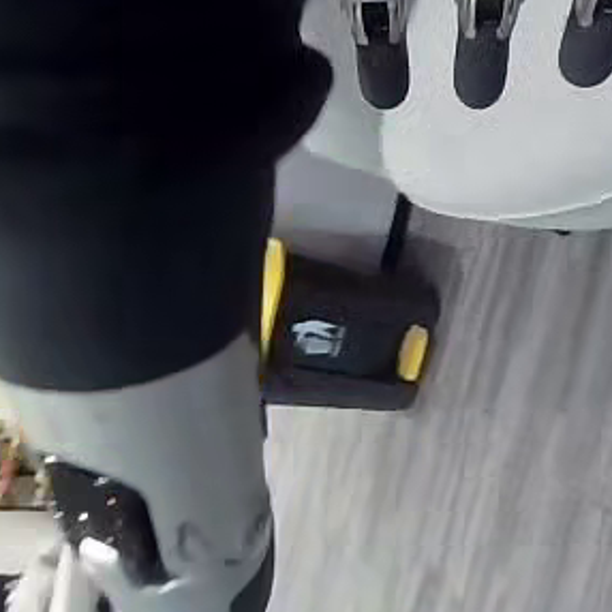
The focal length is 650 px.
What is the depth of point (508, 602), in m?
1.030
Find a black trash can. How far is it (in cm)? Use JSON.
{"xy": [345, 332], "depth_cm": 136.5}
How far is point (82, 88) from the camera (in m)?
0.045
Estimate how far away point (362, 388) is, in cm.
140.9
